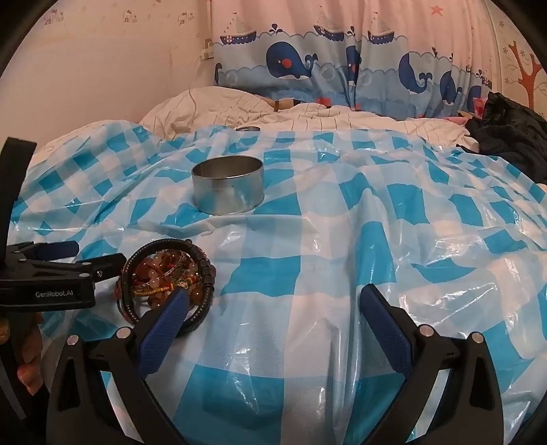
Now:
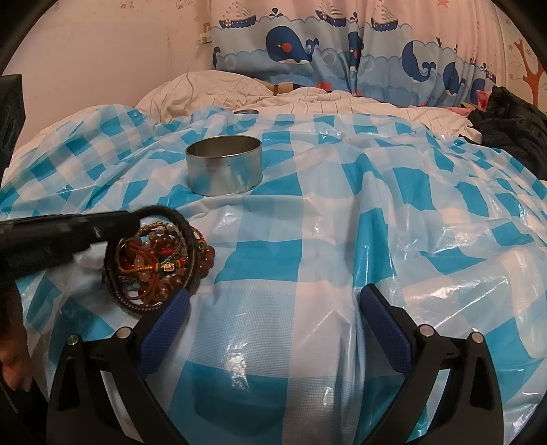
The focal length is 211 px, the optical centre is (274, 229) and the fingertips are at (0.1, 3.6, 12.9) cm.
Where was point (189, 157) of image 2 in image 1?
[194, 178]
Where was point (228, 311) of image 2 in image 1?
[233, 321]
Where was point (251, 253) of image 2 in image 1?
[253, 268]
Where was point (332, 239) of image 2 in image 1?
[327, 254]
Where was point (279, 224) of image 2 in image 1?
[279, 241]
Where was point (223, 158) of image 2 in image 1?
[227, 179]
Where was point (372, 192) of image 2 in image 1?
[370, 208]
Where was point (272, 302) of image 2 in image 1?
[271, 313]
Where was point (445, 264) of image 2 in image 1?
[436, 274]
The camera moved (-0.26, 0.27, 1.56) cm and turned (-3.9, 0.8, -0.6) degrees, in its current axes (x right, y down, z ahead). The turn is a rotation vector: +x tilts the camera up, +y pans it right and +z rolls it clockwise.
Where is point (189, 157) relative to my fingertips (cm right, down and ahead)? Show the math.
In image 1: (194, 178)
Lens distortion: too large to triangulate
Estimated depth ≈ 21.8 cm
Right of the camera ≈ -9.8 cm
Down from the camera ≈ -8.2 cm
Offset = (right, down, depth) - fingertips = (-9.8, -8.2, 21.8) - (0.1, 3.6, 12.9) = (-9.9, -11.8, 8.9) cm
Between the fingers? no
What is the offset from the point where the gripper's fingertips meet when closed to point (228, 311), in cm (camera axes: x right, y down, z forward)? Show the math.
In image 1: (233, 321)
Lens distortion: small
Without the rotation = (233, 321) rotated by (3.9, -0.8, 0.6) degrees = (230, 304)
Disparity in y = 304 - 311 = -7 px, too small to triangulate
Estimated depth ≈ 11.0 cm
Right of the camera ≈ -2.6 cm
Down from the camera ≈ 4.6 cm
Offset = (right, down, depth) - fingertips = (-2.6, 4.6, 11.0) - (0.1, 3.6, 12.9) = (-2.7, 1.0, -1.9) cm
Between the fingers? maybe
